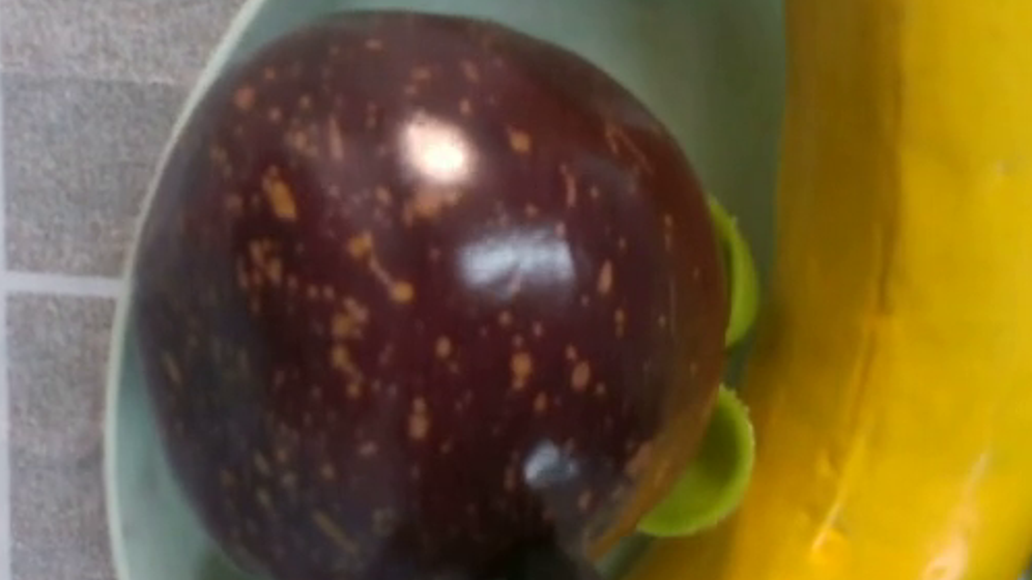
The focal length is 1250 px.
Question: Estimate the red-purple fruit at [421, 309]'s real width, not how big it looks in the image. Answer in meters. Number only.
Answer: 0.062

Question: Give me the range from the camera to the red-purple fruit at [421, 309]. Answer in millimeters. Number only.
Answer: 113

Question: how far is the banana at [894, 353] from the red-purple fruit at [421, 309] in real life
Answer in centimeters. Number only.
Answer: 5.5

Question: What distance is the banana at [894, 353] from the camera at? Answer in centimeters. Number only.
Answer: 13.4

